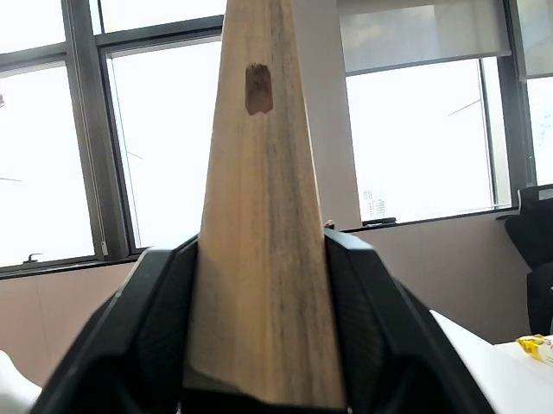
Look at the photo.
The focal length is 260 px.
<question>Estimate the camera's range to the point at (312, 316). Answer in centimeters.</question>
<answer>around 7.4cm</answer>
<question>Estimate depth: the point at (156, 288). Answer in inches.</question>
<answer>around 2.5in</answer>
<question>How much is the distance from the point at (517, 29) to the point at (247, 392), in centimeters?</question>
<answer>around 236.2cm</answer>
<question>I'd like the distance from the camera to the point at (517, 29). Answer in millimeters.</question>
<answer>around 1495mm</answer>
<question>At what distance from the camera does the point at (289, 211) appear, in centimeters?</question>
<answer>around 8.6cm</answer>
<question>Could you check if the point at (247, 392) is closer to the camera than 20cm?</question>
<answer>yep</answer>
